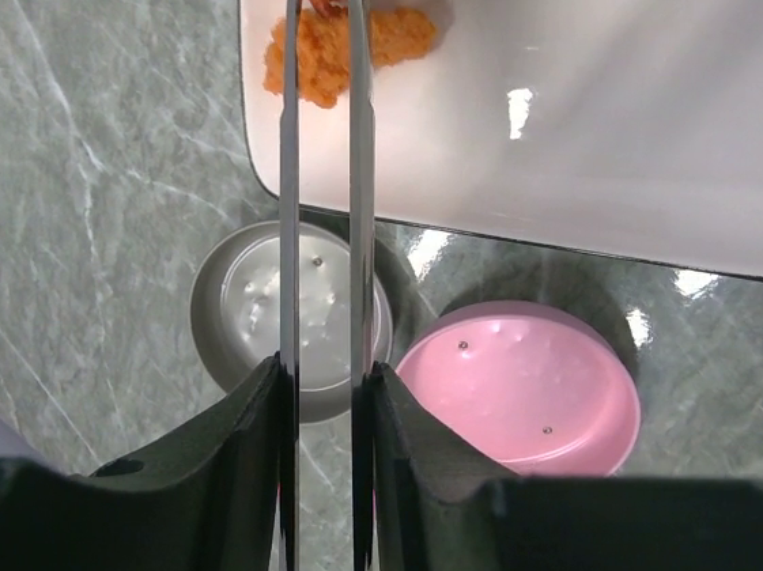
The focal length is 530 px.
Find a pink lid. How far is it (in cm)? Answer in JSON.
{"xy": [518, 375], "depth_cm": 26.1}
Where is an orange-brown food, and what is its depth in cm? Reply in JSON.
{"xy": [403, 33], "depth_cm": 20.4}
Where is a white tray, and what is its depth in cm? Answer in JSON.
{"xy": [600, 114], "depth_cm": 20.2}
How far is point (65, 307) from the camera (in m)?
0.40
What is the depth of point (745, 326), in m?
0.22
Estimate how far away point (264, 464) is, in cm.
8.9
